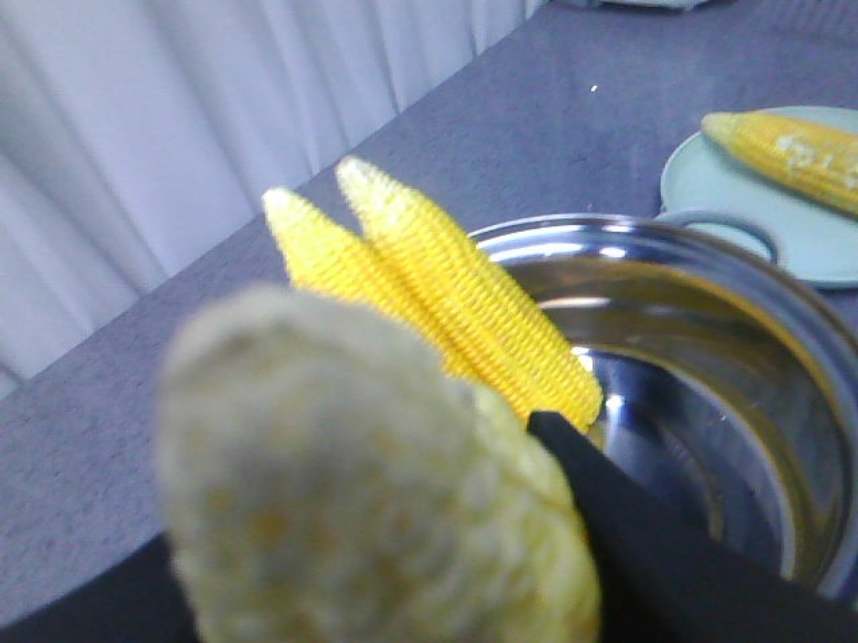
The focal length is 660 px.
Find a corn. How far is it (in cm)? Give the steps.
Location: (809, 157)
Edge pixels: (775, 180), (798, 119)
Apparent span = √((798 − 775)² + (180 − 119)²) = 65 px
Physical span ≈ 4.7 cm
Depth = focal length × physical span ÷ apparent span = 660 × 4.7 ÷ 65 = 47.7 cm
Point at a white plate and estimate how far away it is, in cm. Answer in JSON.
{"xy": [814, 237], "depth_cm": 48.0}
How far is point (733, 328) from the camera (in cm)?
32.2
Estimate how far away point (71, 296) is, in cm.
55.8
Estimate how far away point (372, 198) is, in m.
0.310
